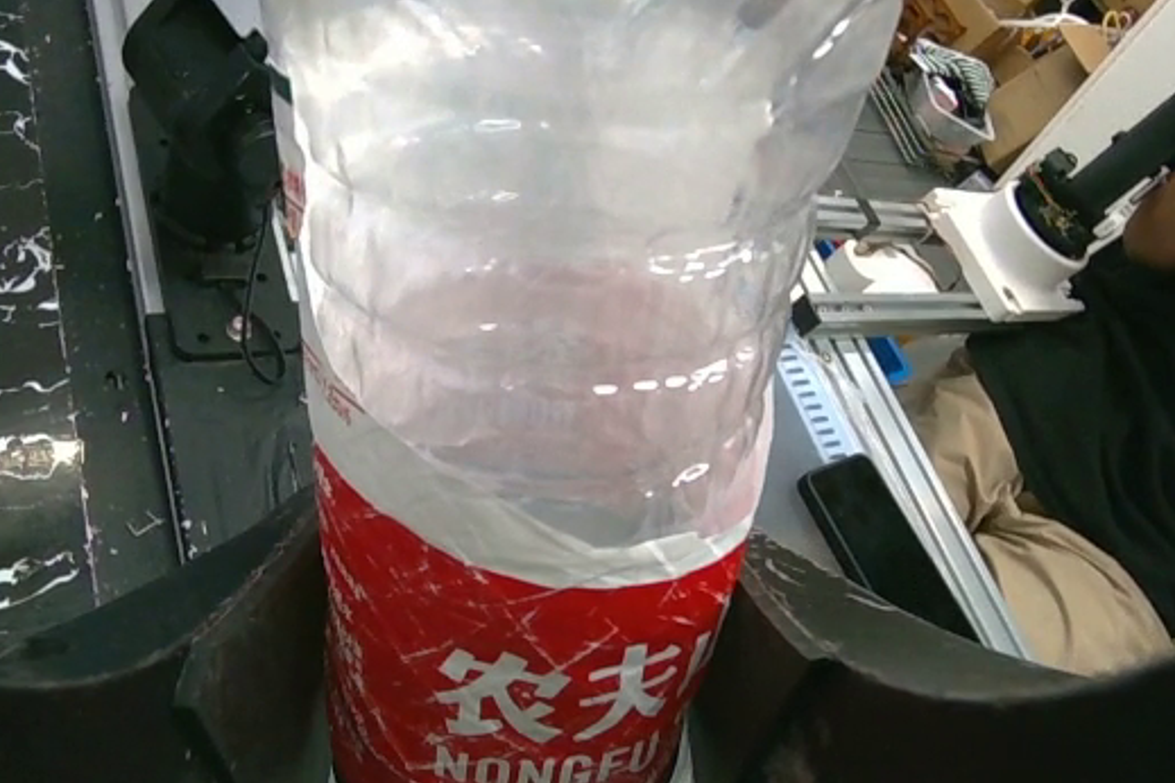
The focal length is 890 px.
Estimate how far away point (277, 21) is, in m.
0.074
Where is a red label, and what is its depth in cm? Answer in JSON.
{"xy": [505, 716], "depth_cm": 8.9}
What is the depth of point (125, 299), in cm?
49.3
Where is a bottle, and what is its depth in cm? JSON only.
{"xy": [580, 55], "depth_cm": 6.6}
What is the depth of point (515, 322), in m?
0.072
